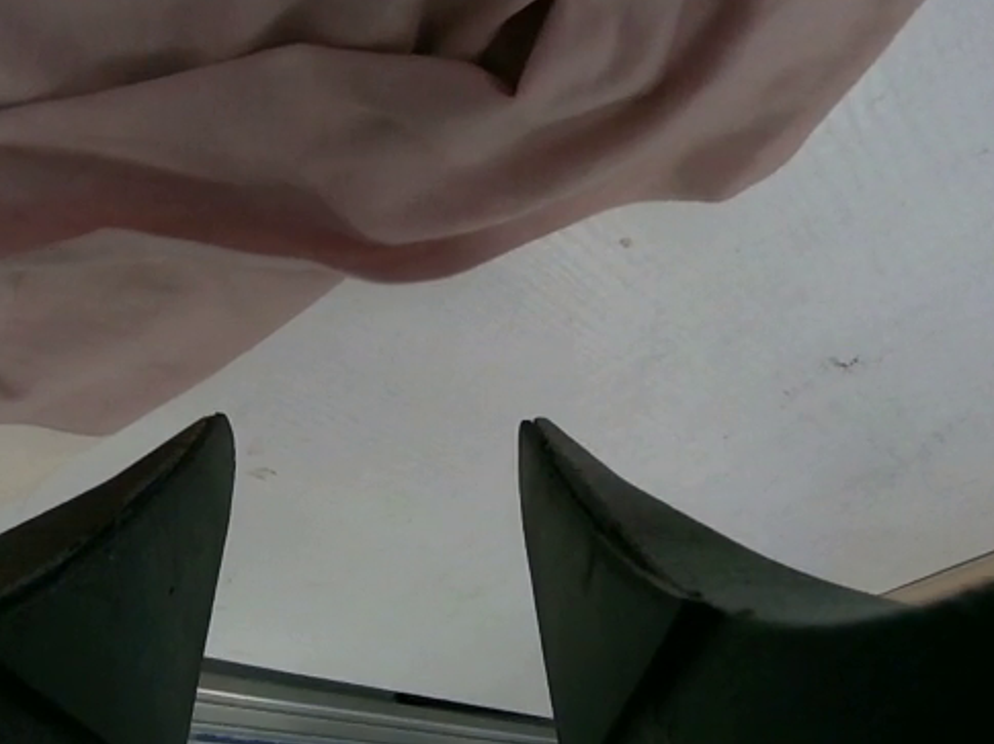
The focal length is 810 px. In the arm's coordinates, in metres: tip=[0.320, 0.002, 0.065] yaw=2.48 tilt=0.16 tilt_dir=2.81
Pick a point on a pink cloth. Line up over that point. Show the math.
Pink cloth: at (212, 78)
Going straight down, the gripper lands at: (352, 250)
Gap right in the picture ≈ -0.024 m
Gap up in the picture ≈ 0.049 m
Picture right, in the arm's axes = (cos(yaw), sin(yaw)) = (cos(2.48), sin(2.48)) = (-0.789, 0.614)
Picture up, in the arm's axes = (-sin(yaw), cos(yaw)) = (-0.614, -0.789)
Move = gap right · picture right + gap up · picture up = -0.024 · (-0.789, 0.614) + 0.049 · (-0.614, -0.789) = (-0.011, -0.053) m
New position = tip + move = (0.320, 0.002) + (-0.011, -0.053) = (0.309, -0.051) m
Distance to move = √((-0.011)² + (-0.053)²) = 0.054 m
Lined up to begin with (within 0.02 m)? 0.054 ≥ 0.02, so no
